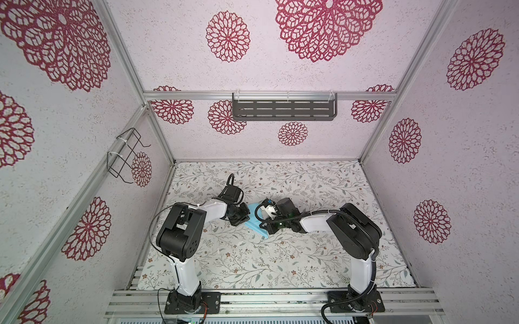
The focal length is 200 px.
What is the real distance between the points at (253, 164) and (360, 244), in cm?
81.3
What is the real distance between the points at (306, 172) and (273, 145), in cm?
25.5
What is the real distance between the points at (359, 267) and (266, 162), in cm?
78.6
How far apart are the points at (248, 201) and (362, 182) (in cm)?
65.2
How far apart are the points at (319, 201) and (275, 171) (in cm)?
31.2
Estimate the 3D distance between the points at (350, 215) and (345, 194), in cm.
53.0
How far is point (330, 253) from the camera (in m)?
0.88
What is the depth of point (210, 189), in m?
1.10
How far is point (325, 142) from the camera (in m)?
1.19
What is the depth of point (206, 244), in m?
0.90
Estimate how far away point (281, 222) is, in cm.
84.5
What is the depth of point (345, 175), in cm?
117.1
